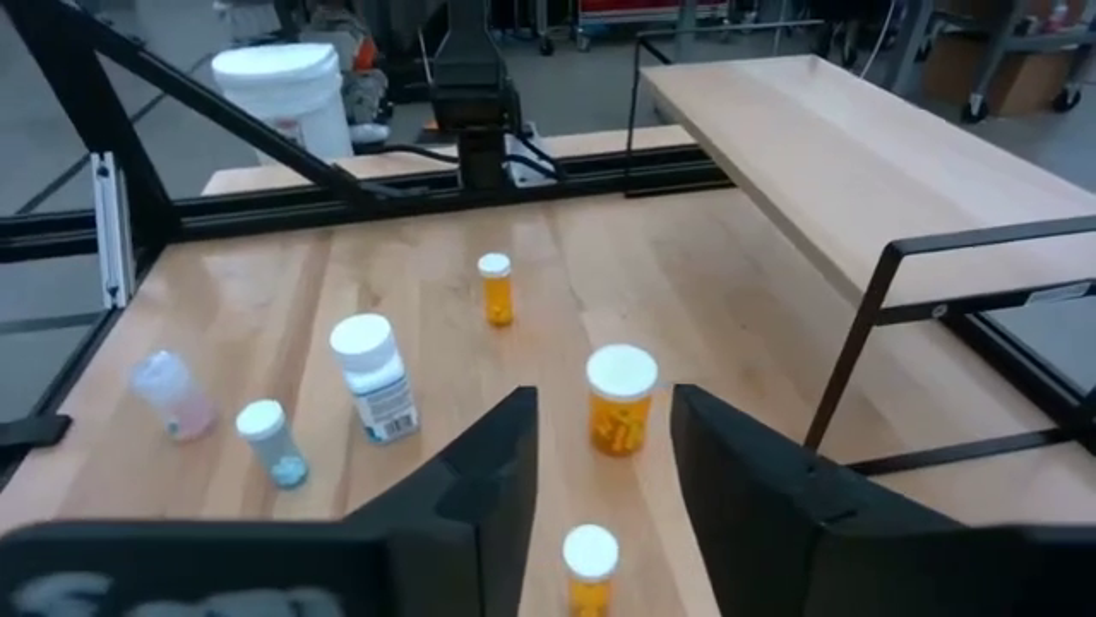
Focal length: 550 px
**Question:** Compute the real length of the orange bottle at column 620, row 398.
**Answer:** 0.075 m

**Question:** open gripper how much for the orange bottle at column 620, row 398?
**Answer:** 0.037 m

**Question:** Tell me how far into the scene the orange bottle at column 620, row 398 sits, measured from the camera.
**Answer:** 0.335 m

